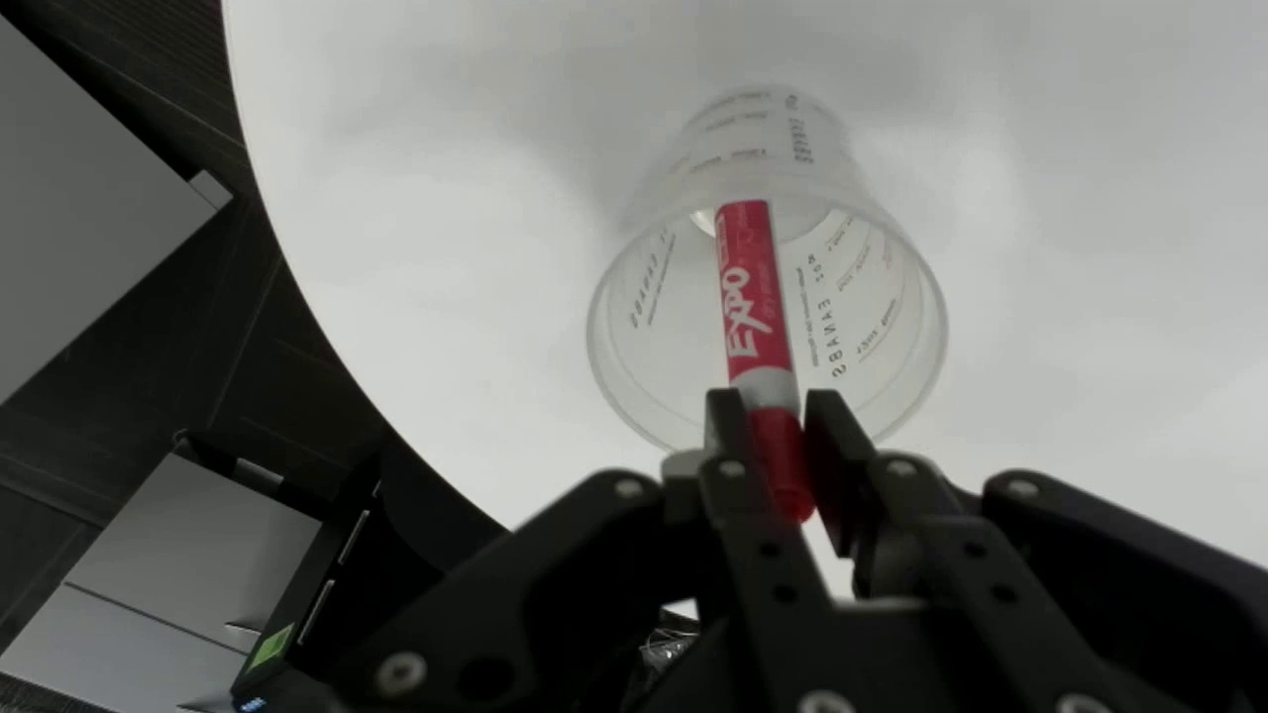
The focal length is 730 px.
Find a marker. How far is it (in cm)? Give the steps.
Pixel: (756, 296)
Edge pixels: (728, 369), (791, 359)
Span in pixels = sqrt((791 - 728)^2 + (369 - 359)^2) = 64 px
True span ≈ 1.6 cm
Distance from the camera = focal length * true span / span in pixels = 730 * 1.6 / 64 = 18.2 cm
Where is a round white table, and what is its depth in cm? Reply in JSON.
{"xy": [445, 296], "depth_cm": 32.5}
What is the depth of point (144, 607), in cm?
123.6
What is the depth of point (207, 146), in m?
1.02
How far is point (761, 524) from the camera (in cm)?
10.3
